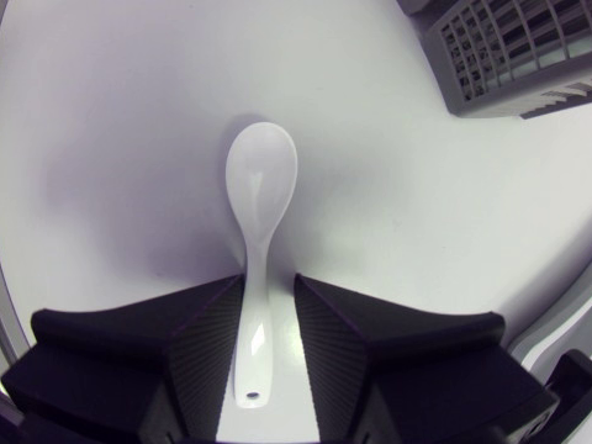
Q: What's the depth to the spoon at pixel [260, 222] in mm?
A: 109
Q: What's the distance from my viewpoint to the spot at [459, 207] in mm?
A: 127
Q: how far the spoon at pixel [260, 222] from the table at pixel [111, 147]
Report lengths in mm.
A: 75
Q: depth from camera for the spot at [199, 20]
Report lengths in mm.
A: 101
Q: Distance of the table at pixel [111, 147] from the lens in mm?
A: 101
